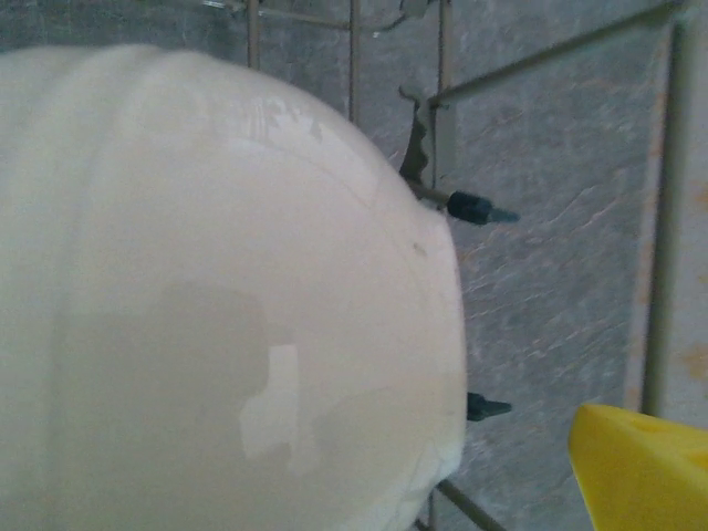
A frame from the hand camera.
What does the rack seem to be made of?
It seems to be made of metal wire, with dark tips on some of the ends.
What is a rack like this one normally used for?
It is normally used for holding dishes while they dry.
What's the camera's distance to the spot at pixel (127, 394)? Give it in cm. Answer in a sentence.
From the viewpoint of this photo, the spot at pixel (127, 394) is 6.6 cm away.
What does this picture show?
A shiny cream bowl-like dish sits tilted in a wire rack on a grey, stone-patterned surface, with part of a yellow object at the lower right.
Say the depth of the cream bowl near (221, 299). Give it in cm. Answer in a sentence.
The range from the camera to the cream bowl near (221, 299) is 7.2 cm.
Report the depth value at the spot at pixel (216, 293). Give it in cm. Answer in a sentence.
The camera sees the spot at pixel (216, 293) at a depth of 7.1 cm.
